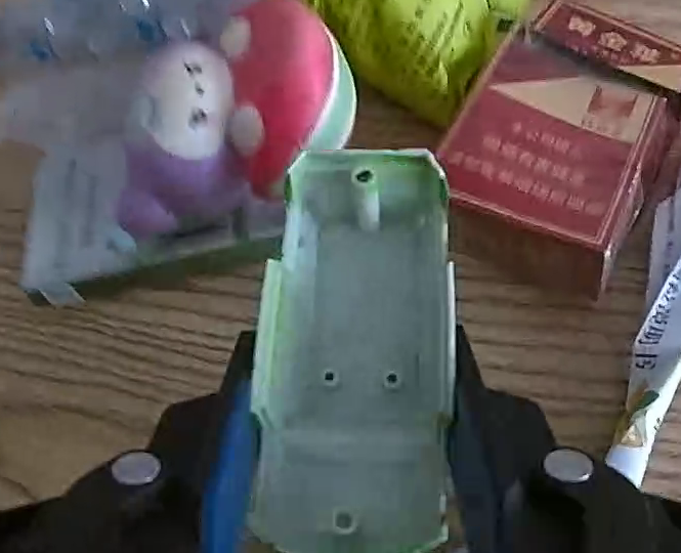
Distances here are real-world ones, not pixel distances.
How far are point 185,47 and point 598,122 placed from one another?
0.12 metres

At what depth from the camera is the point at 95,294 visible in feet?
0.59

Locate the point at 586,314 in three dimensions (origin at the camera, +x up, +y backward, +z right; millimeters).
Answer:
(-12, -164, 67)

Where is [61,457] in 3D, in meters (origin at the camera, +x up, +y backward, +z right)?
(-0.056, -0.170, -0.082)

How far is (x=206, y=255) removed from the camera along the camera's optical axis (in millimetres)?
174

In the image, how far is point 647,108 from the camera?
0.521 feet

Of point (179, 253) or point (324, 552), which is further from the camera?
point (179, 253)

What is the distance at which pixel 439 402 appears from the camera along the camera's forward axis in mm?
107

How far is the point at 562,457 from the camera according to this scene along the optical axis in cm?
8.1

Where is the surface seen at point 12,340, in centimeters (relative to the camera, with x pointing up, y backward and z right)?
(-2.4, -18.9, -10.9)

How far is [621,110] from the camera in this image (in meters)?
0.16

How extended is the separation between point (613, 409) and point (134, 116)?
14.7 cm

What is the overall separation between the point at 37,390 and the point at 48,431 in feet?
0.05

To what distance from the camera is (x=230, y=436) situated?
0.298 ft

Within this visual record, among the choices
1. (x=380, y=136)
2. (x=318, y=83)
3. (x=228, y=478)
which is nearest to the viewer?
(x=228, y=478)

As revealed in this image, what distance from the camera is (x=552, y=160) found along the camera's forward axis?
0.16 meters

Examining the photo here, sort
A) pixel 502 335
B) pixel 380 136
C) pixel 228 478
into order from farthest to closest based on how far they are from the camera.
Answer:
1. pixel 380 136
2. pixel 502 335
3. pixel 228 478

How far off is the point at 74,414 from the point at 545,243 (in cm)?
14.2

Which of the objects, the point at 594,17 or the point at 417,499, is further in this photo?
the point at 594,17

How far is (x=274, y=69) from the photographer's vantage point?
14.7cm

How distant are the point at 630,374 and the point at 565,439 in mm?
23

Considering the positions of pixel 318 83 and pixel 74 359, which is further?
pixel 74 359

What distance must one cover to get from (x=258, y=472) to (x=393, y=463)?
23 millimetres
